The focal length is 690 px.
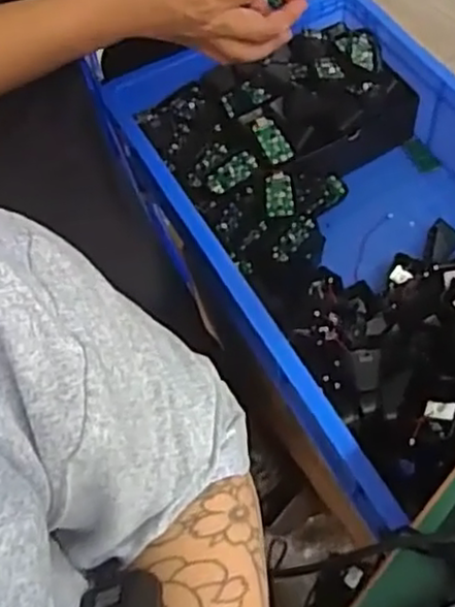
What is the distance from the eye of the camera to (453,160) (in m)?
0.881

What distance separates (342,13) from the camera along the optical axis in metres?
0.914

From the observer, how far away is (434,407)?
66.3 centimetres

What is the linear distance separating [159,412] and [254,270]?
54.7cm

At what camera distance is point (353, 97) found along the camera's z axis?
849 mm

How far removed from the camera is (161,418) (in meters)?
0.312

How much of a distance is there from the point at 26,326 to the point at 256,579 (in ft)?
0.590

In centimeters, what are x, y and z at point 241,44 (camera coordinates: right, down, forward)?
(1.3, -23.2, 59.2)

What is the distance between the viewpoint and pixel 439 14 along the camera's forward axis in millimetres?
1581

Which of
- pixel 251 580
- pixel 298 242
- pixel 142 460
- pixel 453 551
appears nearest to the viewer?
pixel 142 460

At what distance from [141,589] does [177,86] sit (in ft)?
2.338

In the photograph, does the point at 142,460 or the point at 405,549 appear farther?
the point at 405,549

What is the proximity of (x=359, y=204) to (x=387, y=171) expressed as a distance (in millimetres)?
70

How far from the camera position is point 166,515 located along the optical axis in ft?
1.114

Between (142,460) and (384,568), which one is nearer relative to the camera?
(142,460)

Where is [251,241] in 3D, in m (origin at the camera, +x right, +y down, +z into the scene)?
(0.031, -0.079, 0.844)

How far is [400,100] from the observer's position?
878 mm

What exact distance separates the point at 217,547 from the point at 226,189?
548 mm

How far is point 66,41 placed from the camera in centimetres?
58.6

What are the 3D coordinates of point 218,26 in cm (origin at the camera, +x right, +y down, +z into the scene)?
(-0.8, -23.8, 56.8)

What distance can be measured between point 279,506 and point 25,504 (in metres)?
0.940

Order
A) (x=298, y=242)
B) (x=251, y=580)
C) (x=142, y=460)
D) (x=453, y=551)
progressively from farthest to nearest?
(x=298, y=242), (x=453, y=551), (x=251, y=580), (x=142, y=460)

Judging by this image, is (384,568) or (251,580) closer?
(251,580)
